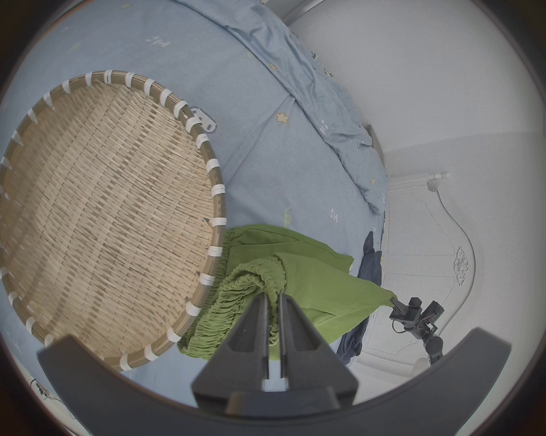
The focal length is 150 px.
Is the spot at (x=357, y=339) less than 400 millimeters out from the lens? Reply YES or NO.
NO
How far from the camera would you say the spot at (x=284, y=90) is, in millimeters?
323
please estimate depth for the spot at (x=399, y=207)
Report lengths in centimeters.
92.0
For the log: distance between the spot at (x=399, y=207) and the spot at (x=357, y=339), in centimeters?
96.9
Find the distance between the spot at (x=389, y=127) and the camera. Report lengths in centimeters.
105.6
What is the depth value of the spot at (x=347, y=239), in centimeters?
48.5
